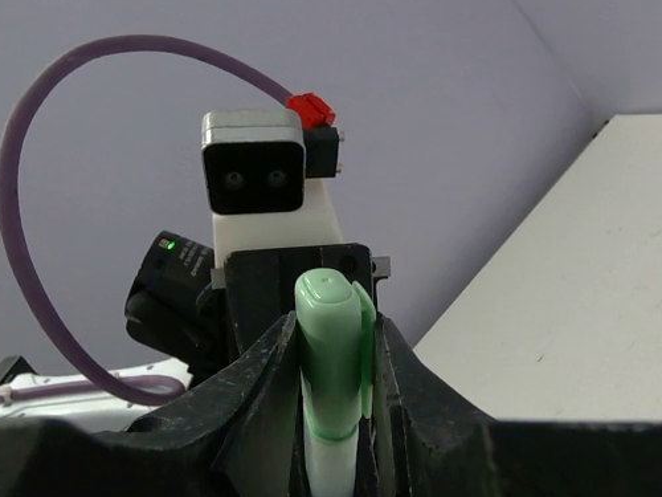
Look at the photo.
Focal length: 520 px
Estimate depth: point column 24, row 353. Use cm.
70.6 centimeters
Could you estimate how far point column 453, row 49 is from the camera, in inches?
30.4 inches
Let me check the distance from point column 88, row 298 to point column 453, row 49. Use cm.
62.8 centimeters
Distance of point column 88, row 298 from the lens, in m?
0.711 meters
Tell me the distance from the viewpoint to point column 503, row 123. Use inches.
32.1 inches
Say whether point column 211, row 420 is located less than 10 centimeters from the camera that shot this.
yes
